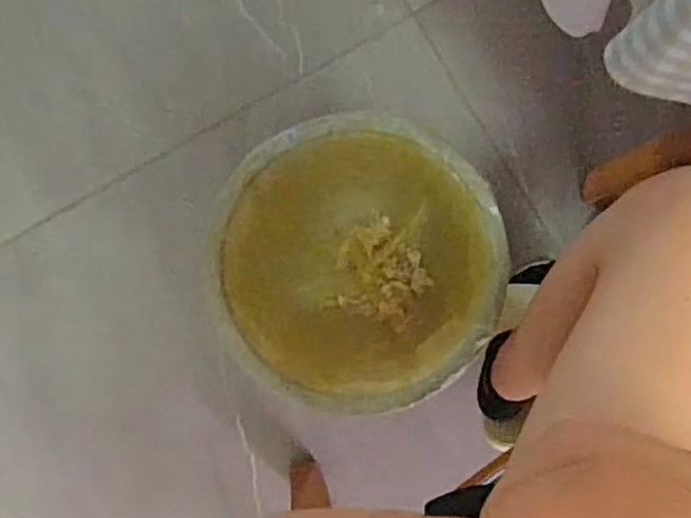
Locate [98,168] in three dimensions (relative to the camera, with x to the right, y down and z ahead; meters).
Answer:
(-0.292, -0.112, 0.921)

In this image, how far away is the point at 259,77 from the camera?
925 mm

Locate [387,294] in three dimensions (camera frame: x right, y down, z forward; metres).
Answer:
(0.056, 0.044, 0.841)

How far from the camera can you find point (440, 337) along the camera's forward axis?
25.02 inches

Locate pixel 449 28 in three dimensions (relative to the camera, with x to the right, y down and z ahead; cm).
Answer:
(14.3, -30.7, 89.9)

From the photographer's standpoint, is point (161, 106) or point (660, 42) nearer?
point (660, 42)

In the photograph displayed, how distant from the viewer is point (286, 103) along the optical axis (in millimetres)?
931

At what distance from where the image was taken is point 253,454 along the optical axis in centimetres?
90.9

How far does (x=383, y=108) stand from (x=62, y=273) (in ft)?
1.480

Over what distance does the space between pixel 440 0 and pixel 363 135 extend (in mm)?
386

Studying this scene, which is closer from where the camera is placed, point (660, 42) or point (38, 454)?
point (660, 42)

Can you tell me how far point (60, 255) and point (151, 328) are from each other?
14.0 centimetres

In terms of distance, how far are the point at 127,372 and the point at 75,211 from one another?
0.210 meters

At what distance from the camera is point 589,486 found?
137 millimetres

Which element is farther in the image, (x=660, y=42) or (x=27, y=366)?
(x=27, y=366)

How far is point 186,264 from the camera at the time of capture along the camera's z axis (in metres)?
0.928

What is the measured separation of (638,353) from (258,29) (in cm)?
69.8

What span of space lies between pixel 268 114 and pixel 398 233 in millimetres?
237

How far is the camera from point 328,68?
3.038 feet

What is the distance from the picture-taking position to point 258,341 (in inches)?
25.09

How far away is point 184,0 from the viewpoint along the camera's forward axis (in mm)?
921
